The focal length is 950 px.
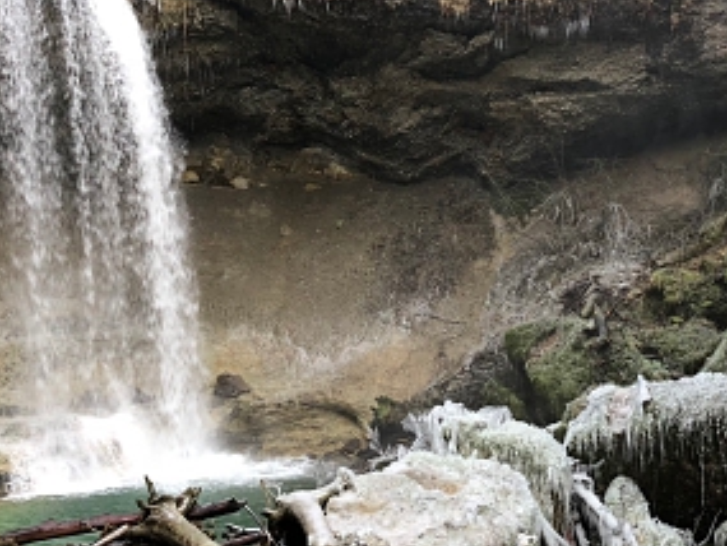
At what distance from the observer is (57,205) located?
17659mm

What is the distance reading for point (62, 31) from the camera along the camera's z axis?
53.0 feet

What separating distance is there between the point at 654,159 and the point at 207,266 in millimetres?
9932

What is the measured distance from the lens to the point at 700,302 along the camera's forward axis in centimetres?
1392

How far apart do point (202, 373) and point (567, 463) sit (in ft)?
38.3

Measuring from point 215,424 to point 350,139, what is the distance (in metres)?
6.78

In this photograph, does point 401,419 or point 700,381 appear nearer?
point 700,381

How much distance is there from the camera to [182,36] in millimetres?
18230

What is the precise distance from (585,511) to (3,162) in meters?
13.5

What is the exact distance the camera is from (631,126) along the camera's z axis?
798 inches

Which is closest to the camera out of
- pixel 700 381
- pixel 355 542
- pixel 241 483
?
pixel 355 542

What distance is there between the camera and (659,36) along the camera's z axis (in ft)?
61.7

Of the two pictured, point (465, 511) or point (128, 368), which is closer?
point (465, 511)

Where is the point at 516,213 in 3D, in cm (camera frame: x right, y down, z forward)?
(343, -134, 2090)

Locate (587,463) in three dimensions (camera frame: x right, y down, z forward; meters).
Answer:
(2.05, 1.73, 8.52)

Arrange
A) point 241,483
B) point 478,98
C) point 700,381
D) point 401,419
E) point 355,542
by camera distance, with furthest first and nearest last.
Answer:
point 478,98 > point 401,419 > point 241,483 > point 700,381 > point 355,542

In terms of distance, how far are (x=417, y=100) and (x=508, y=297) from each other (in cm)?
459

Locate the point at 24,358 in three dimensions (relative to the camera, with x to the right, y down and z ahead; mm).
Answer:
(-5652, 1420, 17361)

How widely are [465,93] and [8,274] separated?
30.7ft

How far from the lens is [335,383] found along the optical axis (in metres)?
19.0

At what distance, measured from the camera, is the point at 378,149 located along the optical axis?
20.8m

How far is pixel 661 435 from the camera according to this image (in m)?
8.12

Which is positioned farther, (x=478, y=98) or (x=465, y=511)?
(x=478, y=98)
